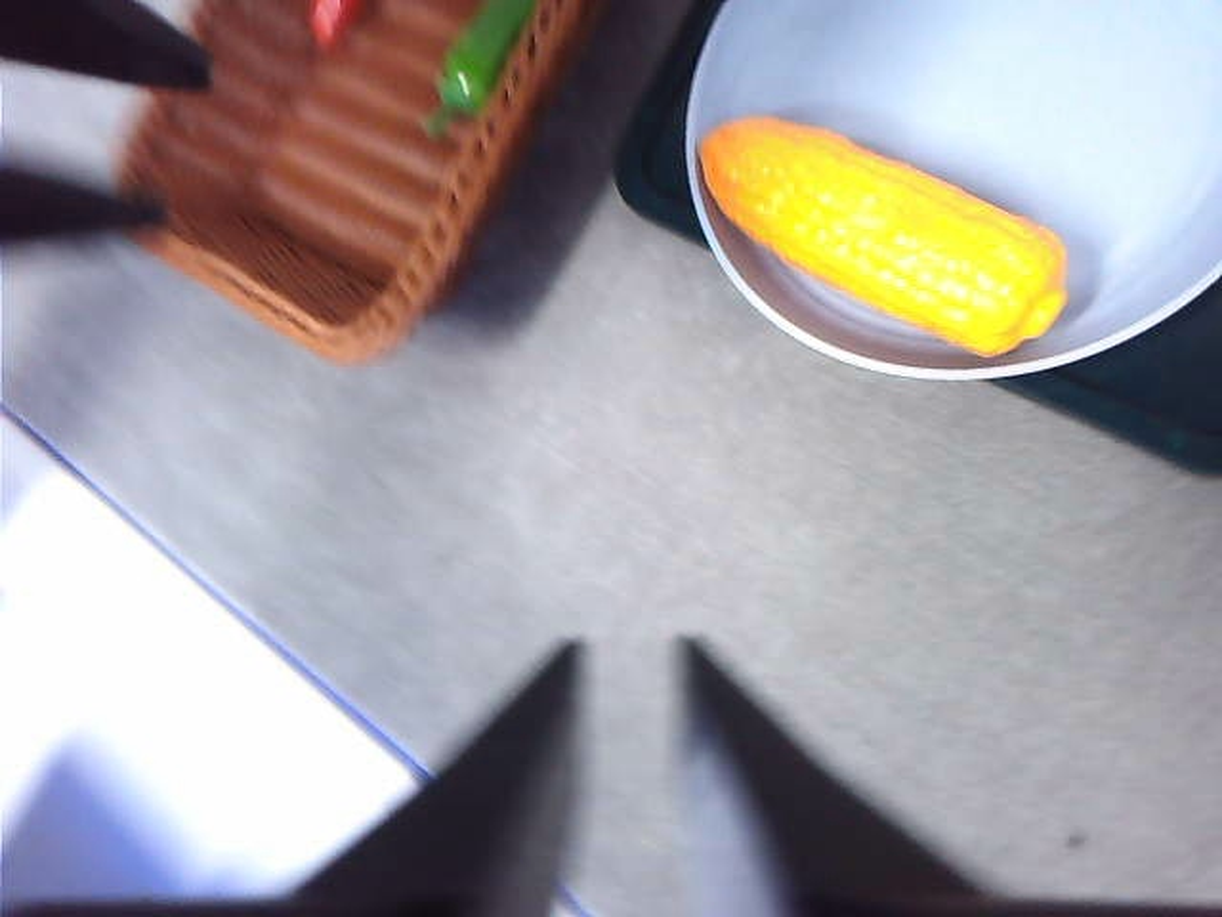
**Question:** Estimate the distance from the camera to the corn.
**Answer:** 281mm

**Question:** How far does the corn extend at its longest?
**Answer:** 137mm

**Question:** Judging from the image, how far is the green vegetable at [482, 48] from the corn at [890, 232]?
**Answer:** 189mm

